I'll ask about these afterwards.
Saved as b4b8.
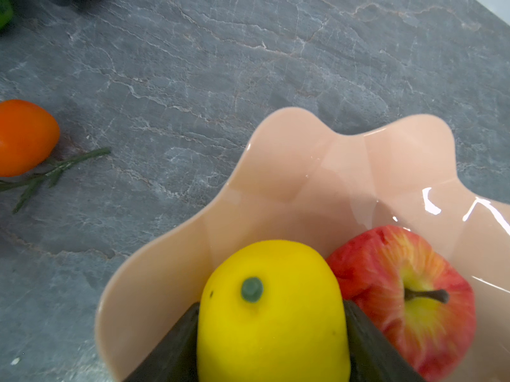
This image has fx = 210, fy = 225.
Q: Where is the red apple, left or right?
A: right
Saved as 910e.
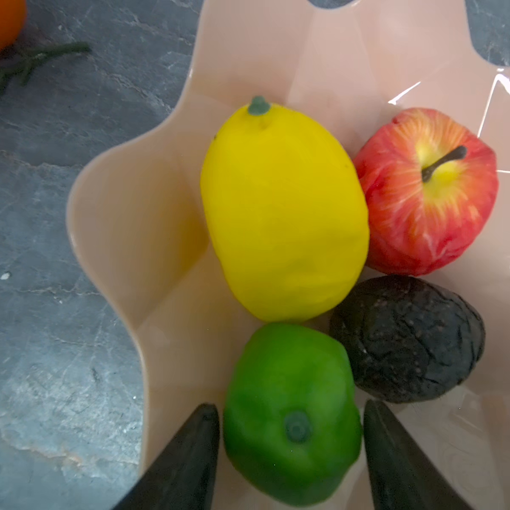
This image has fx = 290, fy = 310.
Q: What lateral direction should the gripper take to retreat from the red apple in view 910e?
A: left
